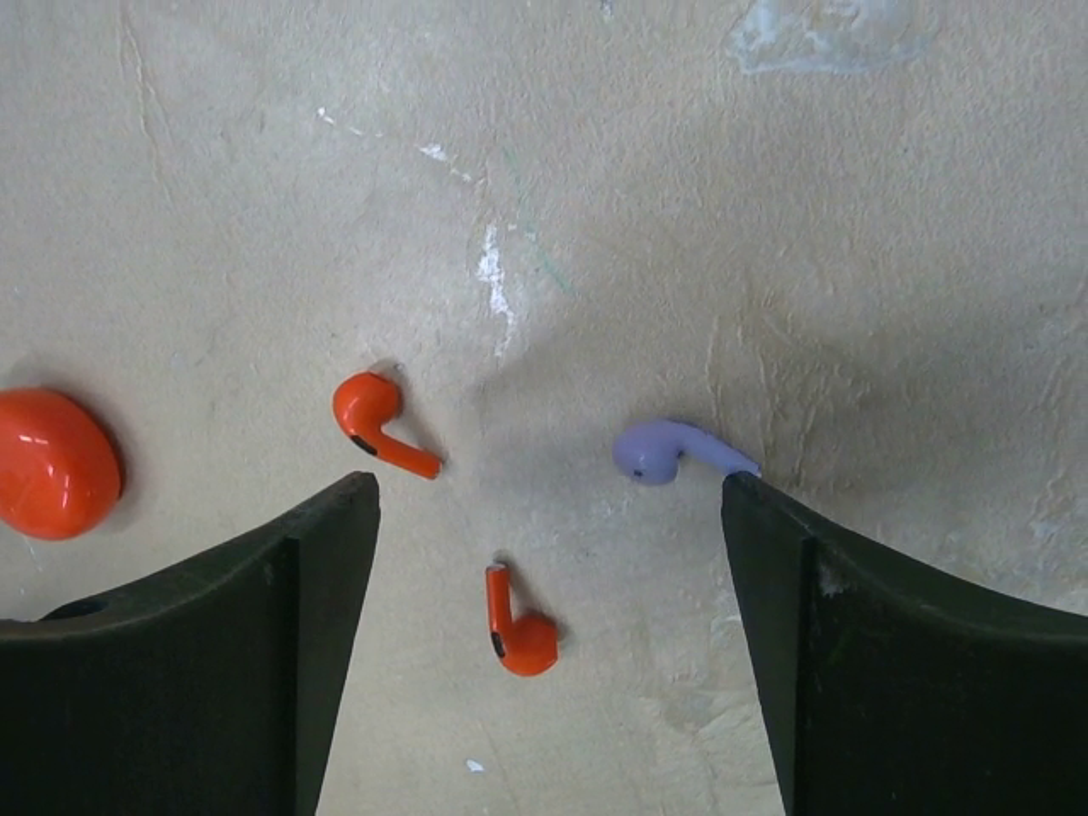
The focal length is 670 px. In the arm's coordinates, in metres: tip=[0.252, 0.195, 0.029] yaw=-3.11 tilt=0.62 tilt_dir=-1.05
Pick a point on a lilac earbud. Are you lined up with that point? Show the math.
Lilac earbud: at (648, 451)
Spot straight below the gripper: (573, 457)
Error right in the picture ≈ 0.019 m
Error up in the picture ≈ 0.005 m
Picture right, in the arm's axes = (cos(yaw), sin(yaw)) = (cos(-3.11), sin(-3.11)) = (-1.000, -0.032)
Picture up, in the arm's axes = (-sin(yaw), cos(yaw)) = (0.032, -1.000)
Move = error right * picture right + error up * picture up = 0.019 * (-1.000, -0.032) + 0.005 * (0.032, -1.000) = (-0.019, -0.006) m
Goal = tip + move = (0.252, 0.195) + (-0.019, -0.006) = (0.233, 0.189) m
Distance to move = sqrt((-0.019)^2 + (-0.006)^2) = 0.01992 m
Lined up (within 0.02 m)? 0.01992 < 0.02, so yes
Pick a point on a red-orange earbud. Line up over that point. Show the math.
Red-orange earbud: at (368, 398)
Spot straight below the gripper: (573, 457)
Error right in the picture ≈ -0.049 m
Error up in the picture ≈ 0.015 m
Picture right, in the arm's axes = (cos(yaw), sin(yaw)) = (cos(-3.11), sin(-3.11)) = (-1.000, -0.032)
Picture up, in the arm's axes = (-sin(yaw), cos(yaw)) = (0.032, -1.000)
Move = error right * picture right + error up * picture up = -0.049 * (-1.000, -0.032) + 0.015 * (0.032, -1.000) = (0.049, -0.013) m
Goal = tip + move = (0.252, 0.195) + (0.049, -0.013) = (0.301, 0.182) m
Distance to move = sqrt(0.049^2 + (-0.013)^2) = 0.051 m
Lined up already (within 0.02 m)? 0.051 >= 0.02, so no
